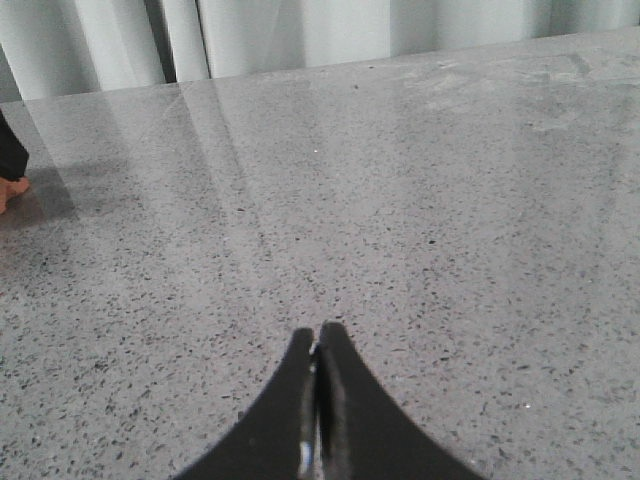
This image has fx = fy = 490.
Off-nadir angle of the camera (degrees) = 57°
